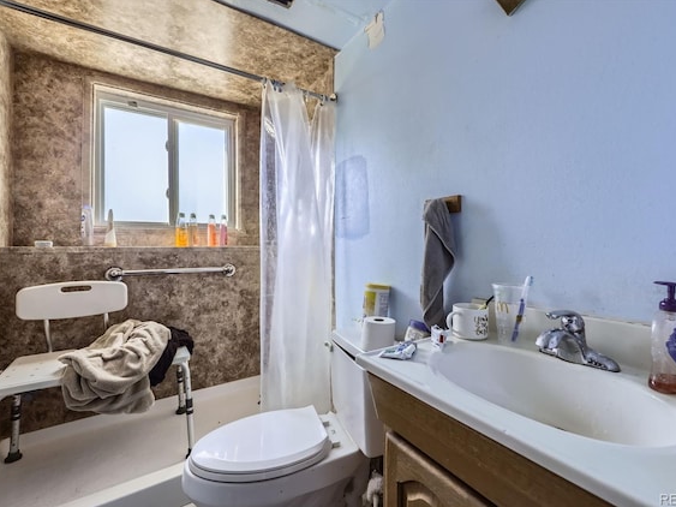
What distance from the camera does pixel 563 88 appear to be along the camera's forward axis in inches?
29.0

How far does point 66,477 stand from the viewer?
140 centimetres

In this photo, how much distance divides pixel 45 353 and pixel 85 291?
338 mm

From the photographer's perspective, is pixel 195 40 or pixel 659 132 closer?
pixel 659 132

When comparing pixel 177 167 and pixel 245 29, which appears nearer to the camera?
pixel 245 29

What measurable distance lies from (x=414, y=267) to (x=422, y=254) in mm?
67

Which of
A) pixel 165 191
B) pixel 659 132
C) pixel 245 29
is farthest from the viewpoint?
pixel 165 191

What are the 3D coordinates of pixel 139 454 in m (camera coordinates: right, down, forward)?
(-0.95, 0.97, 1.54)

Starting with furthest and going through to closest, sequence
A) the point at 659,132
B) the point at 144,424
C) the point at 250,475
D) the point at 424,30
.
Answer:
1. the point at 144,424
2. the point at 424,30
3. the point at 250,475
4. the point at 659,132

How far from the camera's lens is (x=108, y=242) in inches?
71.9

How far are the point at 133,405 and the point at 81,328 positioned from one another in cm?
68

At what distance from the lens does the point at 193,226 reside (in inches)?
82.2

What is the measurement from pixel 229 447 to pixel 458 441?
31.0 inches

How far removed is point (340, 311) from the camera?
168 centimetres

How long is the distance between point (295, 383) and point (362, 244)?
750mm

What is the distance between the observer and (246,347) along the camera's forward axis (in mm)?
2151

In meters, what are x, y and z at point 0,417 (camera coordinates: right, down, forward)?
(-1.62, 0.79, 1.58)

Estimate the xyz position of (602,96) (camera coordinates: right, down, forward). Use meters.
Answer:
(0.60, -0.35, 0.67)

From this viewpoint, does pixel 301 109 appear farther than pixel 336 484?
Yes

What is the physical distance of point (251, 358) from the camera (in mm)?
2168

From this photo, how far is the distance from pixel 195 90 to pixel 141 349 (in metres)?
1.64

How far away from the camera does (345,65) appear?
161 centimetres

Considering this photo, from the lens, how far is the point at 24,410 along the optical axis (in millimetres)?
1628
